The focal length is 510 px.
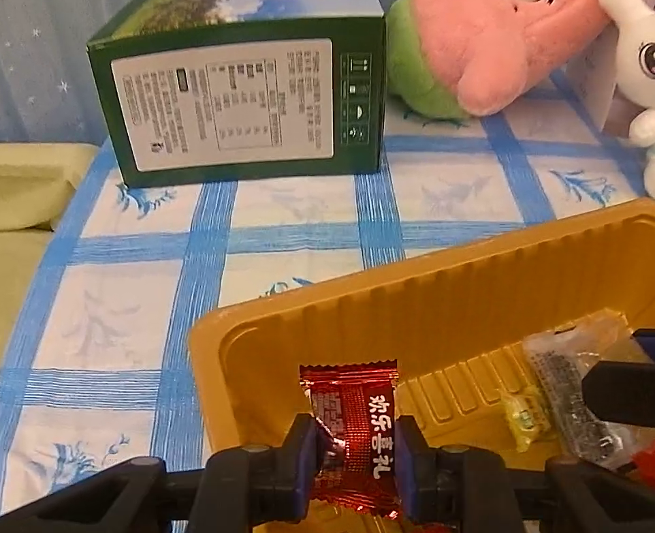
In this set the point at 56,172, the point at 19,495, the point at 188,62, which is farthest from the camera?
the point at 56,172

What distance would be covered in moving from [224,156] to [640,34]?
33.7cm

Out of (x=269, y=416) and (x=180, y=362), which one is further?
(x=180, y=362)

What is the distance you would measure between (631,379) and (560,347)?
0.126m

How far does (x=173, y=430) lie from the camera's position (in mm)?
246

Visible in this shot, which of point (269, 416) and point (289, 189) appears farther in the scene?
point (289, 189)

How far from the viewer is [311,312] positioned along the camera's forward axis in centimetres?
21.8

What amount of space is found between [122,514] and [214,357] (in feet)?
0.427

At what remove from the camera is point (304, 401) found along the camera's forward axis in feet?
0.804

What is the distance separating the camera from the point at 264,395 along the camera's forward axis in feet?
0.742

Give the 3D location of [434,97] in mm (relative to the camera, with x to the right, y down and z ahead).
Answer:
(87, -142, 402)

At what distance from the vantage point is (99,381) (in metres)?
0.265

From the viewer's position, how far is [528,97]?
18.95 inches

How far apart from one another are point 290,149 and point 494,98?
0.156 meters

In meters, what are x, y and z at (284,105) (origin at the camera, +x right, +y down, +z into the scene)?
(-0.030, -0.111, 0.339)

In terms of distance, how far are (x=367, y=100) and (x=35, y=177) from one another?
70.5 cm

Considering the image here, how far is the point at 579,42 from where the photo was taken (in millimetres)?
380

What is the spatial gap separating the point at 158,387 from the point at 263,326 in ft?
0.297

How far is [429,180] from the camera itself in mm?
377

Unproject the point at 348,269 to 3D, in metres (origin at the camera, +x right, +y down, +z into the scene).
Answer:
(0.013, 0.002, 0.317)

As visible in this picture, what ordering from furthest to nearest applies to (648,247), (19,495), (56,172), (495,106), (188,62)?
(56,172), (495,106), (188,62), (648,247), (19,495)

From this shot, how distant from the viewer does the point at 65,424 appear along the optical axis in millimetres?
245

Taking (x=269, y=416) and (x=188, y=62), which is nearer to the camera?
(x=269, y=416)
